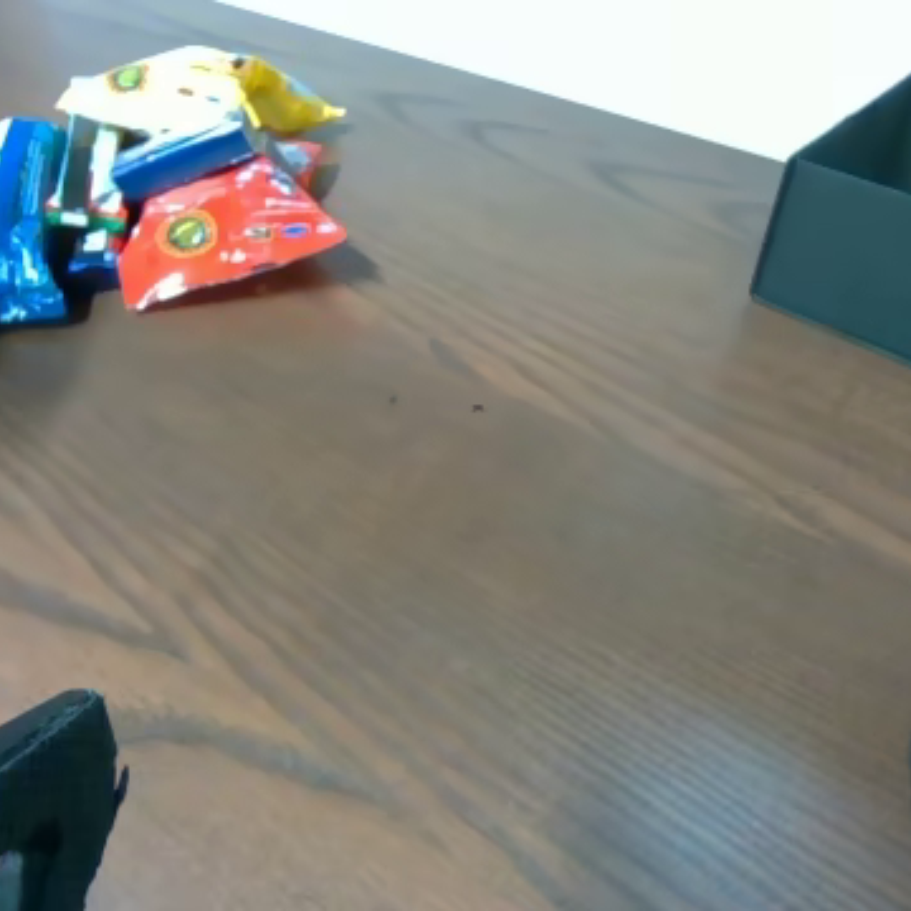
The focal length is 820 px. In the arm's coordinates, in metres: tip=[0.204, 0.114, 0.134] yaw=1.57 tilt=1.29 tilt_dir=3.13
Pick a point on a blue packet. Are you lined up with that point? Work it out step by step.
Blue packet: pixel (173, 160)
Where the gripper would land if lowered vertically: below the image
Offset right in the image ~ -0.176 m
Offset up in the image ~ 0.382 m
Image right, in the arm's axes = (cos(yaw), sin(yaw)) = (cos(1.57), sin(1.57)) = (0.001, 1.000)
Image up, in the arm's axes = (-sin(yaw), cos(yaw)) = (-1.000, 0.001)
Move = offset right * image right + offset up * image up = -0.176 * (0.001, 1.000) + 0.382 * (-1.000, 0.001) = (-0.382, -0.176) m
Target = tip + move = (0.204, 0.114) + (-0.382, -0.176) = (-0.178, -0.062) m
Distance to move = sqrt((-0.382)**2 + (-0.176)**2) = 0.421 m
Lined up (within 0.02 m)? 0.421 >= 0.02, so no
